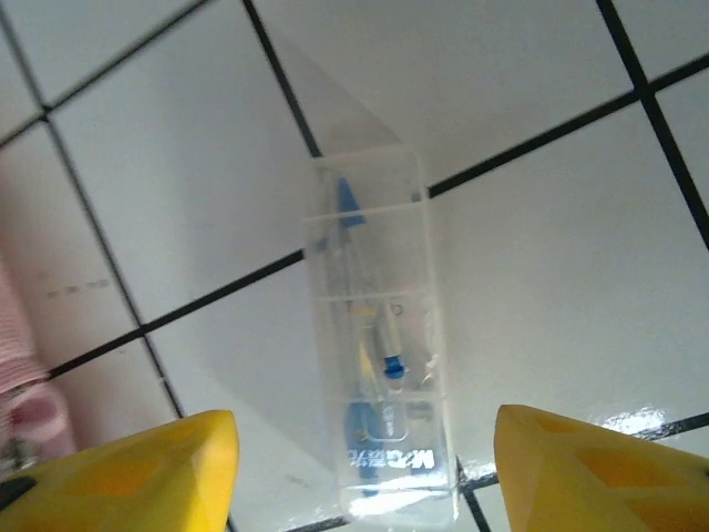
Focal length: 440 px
[INFO] depth at the surface at 152,165: 17cm
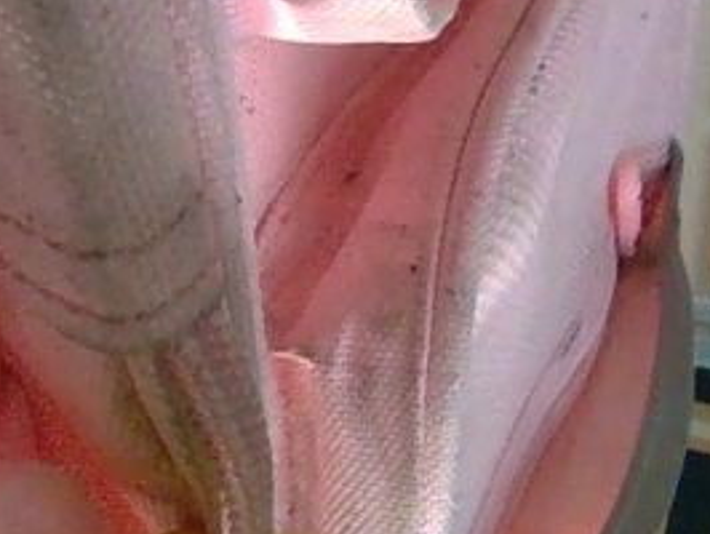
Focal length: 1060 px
[INFO] depth at the surface at 209,279: 9cm
